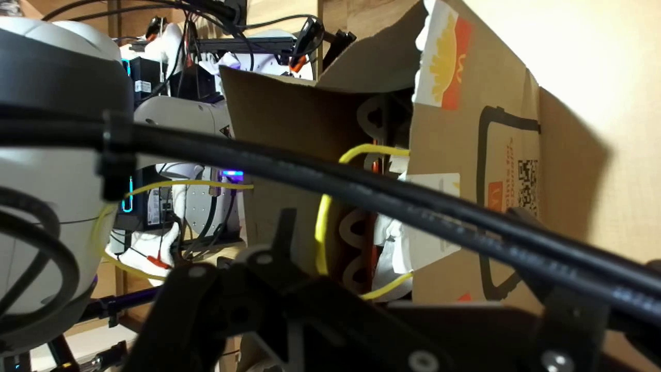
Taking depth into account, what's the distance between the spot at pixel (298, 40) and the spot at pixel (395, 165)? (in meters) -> 0.390
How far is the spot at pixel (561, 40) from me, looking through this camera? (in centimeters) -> 50.8
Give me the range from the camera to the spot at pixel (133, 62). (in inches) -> 38.0
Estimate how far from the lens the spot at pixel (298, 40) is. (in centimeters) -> 71.6
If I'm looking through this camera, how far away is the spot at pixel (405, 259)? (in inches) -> 9.2
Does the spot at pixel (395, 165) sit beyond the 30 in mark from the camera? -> No
